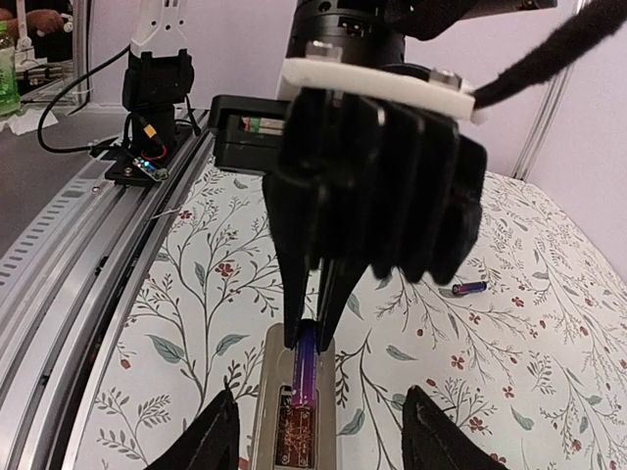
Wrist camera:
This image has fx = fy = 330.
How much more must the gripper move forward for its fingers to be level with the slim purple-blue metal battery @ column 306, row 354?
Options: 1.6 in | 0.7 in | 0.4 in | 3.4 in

1.6 in

